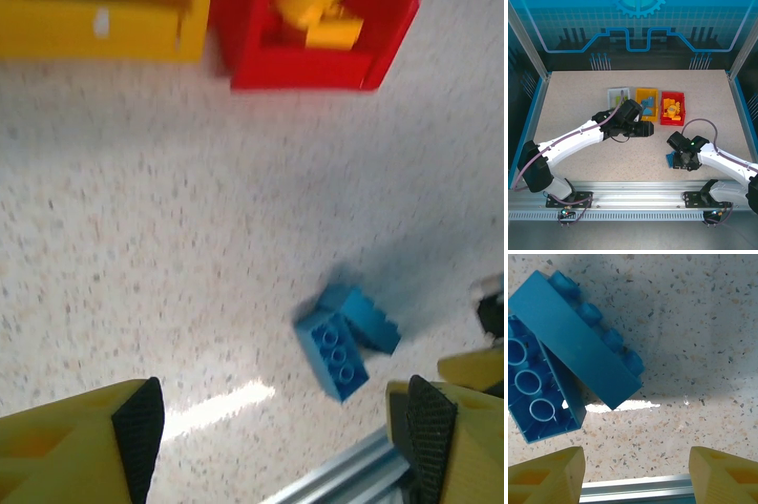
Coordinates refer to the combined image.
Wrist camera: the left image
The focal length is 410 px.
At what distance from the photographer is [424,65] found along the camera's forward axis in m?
0.368

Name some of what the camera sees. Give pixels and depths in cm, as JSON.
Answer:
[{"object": "yellow bin", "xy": [70, 32], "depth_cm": 20.8}]

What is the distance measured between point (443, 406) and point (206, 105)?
25.0 centimetres

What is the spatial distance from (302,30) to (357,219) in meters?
0.146

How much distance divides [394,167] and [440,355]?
182 mm

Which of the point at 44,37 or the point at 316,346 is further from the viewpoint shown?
the point at 316,346

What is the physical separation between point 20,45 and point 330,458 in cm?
33.8

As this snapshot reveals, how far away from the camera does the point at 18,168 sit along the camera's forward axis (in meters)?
0.231

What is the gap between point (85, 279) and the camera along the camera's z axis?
0.806 feet

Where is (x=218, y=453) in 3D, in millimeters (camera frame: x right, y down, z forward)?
(-23, 137, 280)

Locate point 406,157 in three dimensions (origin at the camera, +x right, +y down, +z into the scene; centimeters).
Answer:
(13.9, -8.4, 35.7)

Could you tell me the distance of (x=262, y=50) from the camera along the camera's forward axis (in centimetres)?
24.2

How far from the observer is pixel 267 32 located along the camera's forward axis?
28.7 centimetres

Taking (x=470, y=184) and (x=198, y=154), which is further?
(x=470, y=184)

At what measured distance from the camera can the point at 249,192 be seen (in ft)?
0.954

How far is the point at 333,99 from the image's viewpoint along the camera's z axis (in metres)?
0.322

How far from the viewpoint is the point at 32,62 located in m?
0.234

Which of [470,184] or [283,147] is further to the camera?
[470,184]
